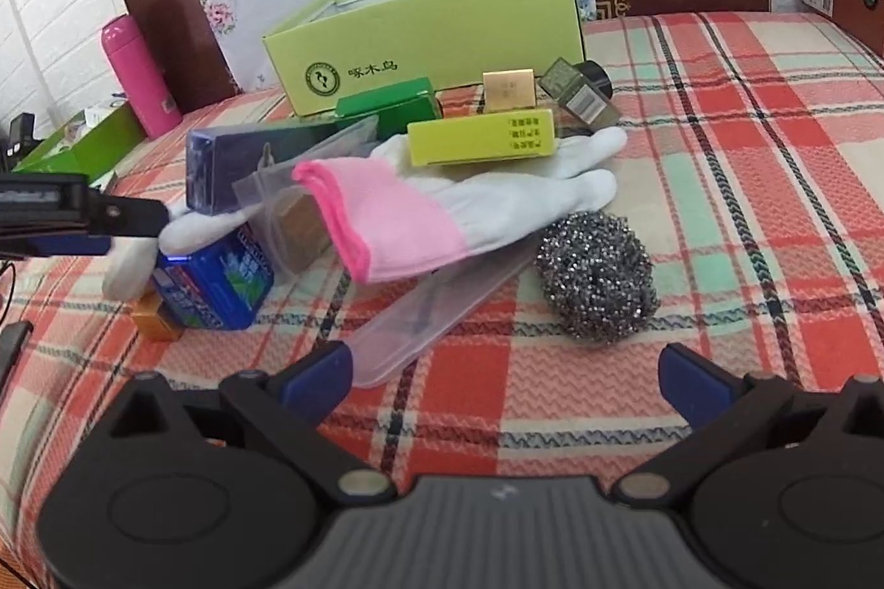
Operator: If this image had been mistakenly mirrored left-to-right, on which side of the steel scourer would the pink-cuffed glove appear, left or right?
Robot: right
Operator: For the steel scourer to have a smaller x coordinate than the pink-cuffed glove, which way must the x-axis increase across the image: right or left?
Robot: left
